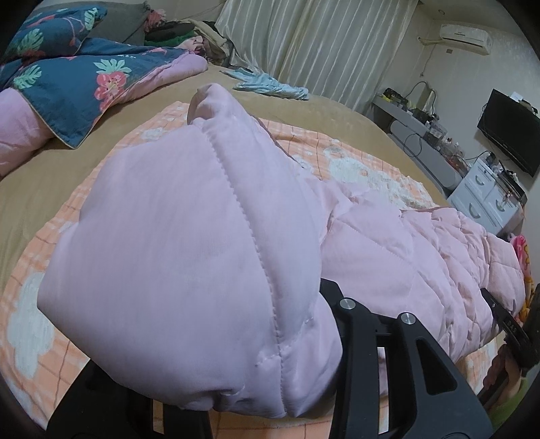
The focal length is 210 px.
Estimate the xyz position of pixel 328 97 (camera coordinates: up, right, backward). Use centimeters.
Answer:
(157.2, 78.9, -237.7)

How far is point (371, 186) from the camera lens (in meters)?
0.522

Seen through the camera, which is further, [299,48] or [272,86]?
[299,48]

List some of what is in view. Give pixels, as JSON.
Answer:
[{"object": "tan-covered bed", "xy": [41, 176]}, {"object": "orange-and-white checked blanket", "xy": [34, 304]}, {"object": "quilted pale pink padded jacket", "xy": [388, 243]}]

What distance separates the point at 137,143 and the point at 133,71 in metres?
0.329

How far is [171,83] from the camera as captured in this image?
2.457ft

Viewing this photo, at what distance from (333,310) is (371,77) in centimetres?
306.9

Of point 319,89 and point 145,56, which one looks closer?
point 145,56

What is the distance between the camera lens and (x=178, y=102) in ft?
1.793

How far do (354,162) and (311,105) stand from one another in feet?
2.170

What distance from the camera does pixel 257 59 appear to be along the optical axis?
2.033 m

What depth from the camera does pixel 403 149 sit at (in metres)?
1.744

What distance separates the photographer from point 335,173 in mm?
509

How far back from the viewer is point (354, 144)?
74.9 centimetres

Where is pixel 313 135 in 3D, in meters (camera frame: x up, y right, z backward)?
(0.251, 0.138, -0.613)

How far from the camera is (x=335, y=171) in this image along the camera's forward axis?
515mm

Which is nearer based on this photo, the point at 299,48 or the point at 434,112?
the point at 434,112

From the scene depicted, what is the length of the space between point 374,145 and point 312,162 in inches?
21.49
